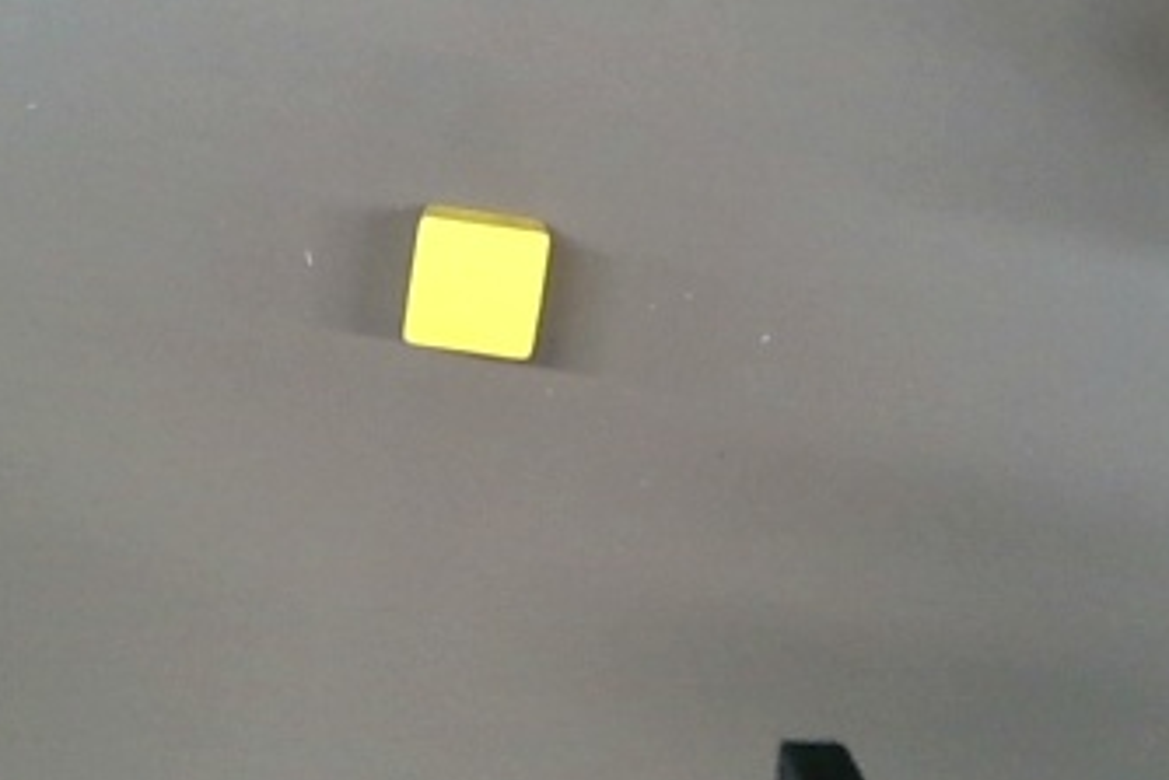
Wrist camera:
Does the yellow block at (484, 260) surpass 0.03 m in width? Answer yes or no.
yes

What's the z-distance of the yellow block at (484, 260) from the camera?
518 mm

